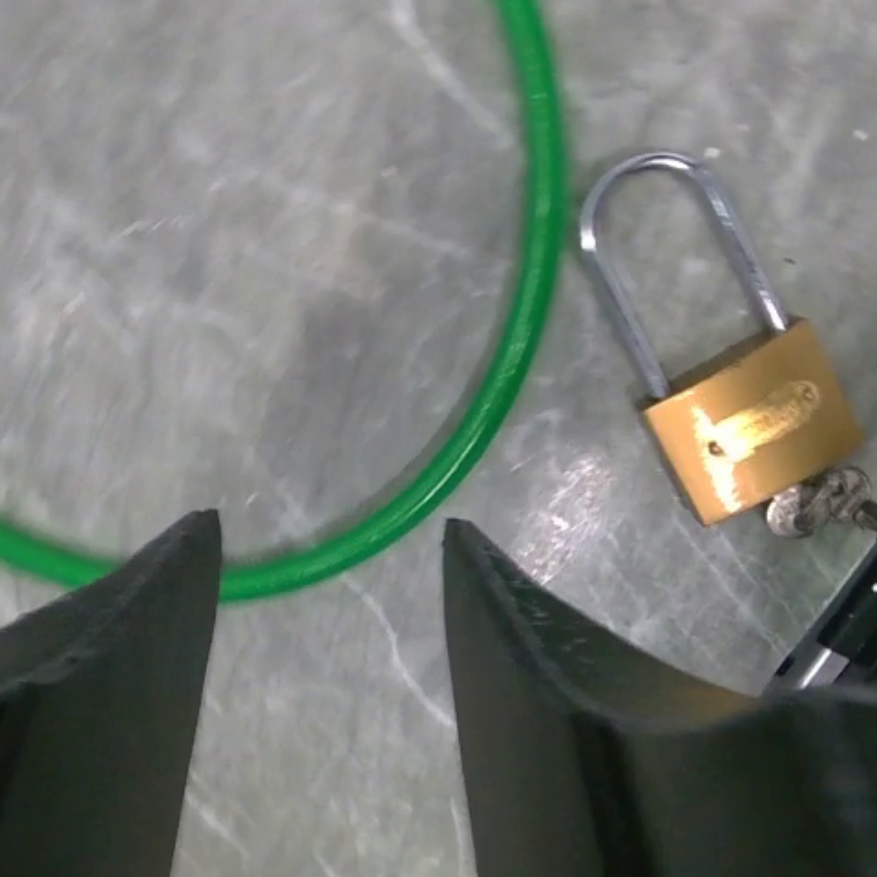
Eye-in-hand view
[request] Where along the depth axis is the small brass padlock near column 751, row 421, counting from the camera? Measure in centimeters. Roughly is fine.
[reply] Estimated at 24 centimeters.
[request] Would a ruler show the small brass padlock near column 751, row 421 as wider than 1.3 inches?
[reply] Yes
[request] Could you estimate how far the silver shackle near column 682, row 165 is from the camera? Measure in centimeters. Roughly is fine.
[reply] 24 centimeters or so.
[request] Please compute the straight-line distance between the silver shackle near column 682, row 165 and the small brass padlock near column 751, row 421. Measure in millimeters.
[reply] roughly 81 millimeters
